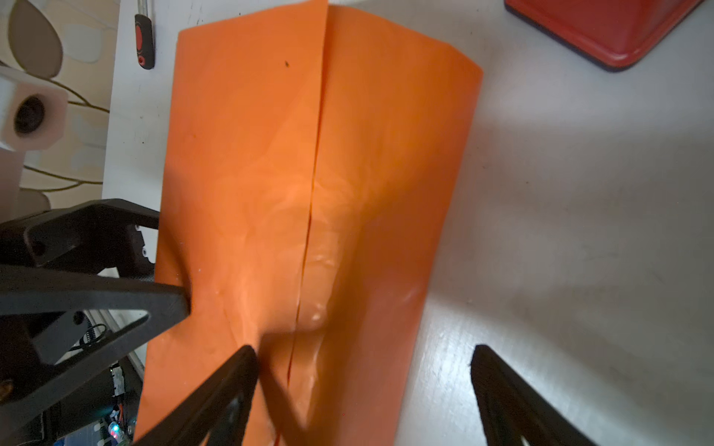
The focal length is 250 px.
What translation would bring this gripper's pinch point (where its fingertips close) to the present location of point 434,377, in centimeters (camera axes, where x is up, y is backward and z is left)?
(-3.1, -4.0, -3.9)

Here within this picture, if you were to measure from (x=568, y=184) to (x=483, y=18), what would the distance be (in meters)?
0.087

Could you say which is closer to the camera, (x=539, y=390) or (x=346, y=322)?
(x=346, y=322)

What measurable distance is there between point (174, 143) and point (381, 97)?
0.108 meters

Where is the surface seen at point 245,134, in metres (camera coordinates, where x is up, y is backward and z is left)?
(0.029, -0.092, 0.044)

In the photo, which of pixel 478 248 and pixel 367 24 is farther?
pixel 478 248

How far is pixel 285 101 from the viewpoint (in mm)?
81

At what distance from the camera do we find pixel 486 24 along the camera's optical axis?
0.124m

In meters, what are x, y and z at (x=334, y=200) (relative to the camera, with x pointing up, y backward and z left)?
(0.005, -0.077, 0.009)

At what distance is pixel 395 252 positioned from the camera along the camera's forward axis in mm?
95

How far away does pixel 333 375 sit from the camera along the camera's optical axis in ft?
0.284

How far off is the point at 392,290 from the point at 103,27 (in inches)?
29.32

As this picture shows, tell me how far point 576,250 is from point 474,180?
51 millimetres

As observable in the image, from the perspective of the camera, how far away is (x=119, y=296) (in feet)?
0.377

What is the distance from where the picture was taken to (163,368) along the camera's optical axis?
0.140m

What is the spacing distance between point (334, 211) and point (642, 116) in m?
0.122

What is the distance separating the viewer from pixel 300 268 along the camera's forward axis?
3.17 inches

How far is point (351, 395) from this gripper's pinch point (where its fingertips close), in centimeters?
1.6

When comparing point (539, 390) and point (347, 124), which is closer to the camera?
point (347, 124)

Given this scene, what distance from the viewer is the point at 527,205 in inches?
4.50

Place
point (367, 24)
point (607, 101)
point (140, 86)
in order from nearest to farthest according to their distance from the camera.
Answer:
1. point (367, 24)
2. point (607, 101)
3. point (140, 86)

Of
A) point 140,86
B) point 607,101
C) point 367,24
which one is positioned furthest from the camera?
point 140,86

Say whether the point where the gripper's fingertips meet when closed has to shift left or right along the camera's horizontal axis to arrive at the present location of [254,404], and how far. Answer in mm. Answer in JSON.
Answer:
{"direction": "left", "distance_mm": 40}

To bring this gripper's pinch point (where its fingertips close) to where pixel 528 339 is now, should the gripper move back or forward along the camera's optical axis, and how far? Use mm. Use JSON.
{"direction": "forward", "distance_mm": 18}

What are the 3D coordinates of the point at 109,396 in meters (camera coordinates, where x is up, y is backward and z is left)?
(-0.236, -0.350, 0.361)

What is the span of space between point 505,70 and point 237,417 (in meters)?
0.175

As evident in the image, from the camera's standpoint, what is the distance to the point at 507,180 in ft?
0.389
